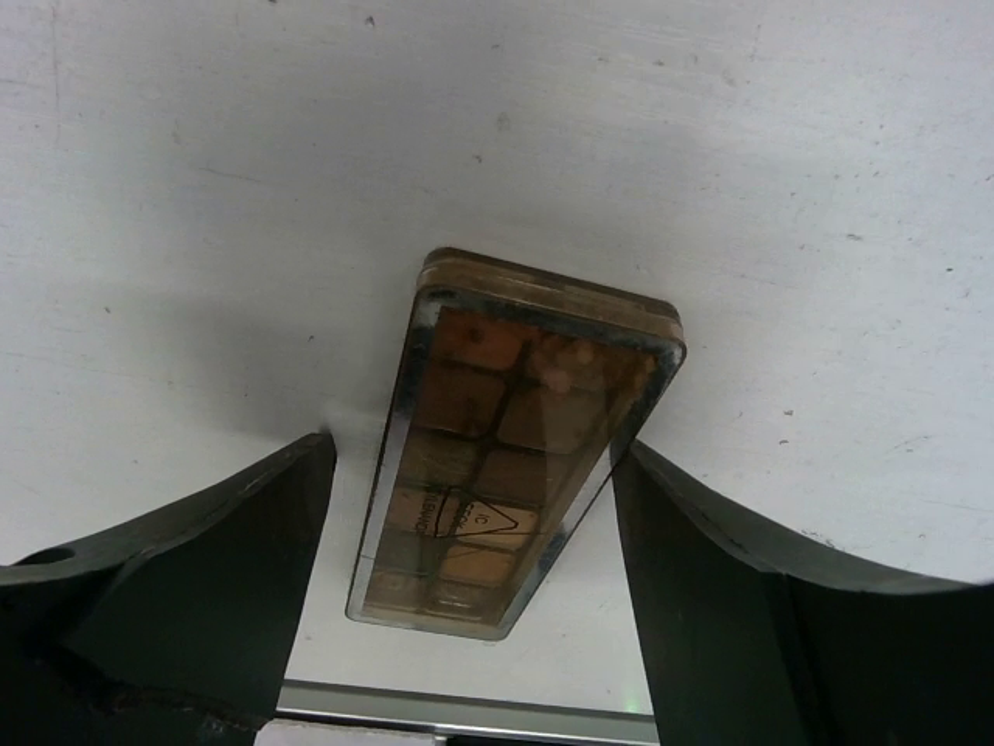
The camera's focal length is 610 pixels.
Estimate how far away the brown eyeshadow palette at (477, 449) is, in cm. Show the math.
True span ≈ 5.2 cm
Edges: (386, 430), (607, 478)
Apparent span = sqrt((607 - 386)^2 + (478 - 430)^2) = 226 px
Distance from the camera = focal length * true span / apparent span = 610 * 5.2 / 226 = 14.0 cm
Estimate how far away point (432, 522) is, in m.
0.155
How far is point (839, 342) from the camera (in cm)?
12.4
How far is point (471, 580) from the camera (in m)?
0.173
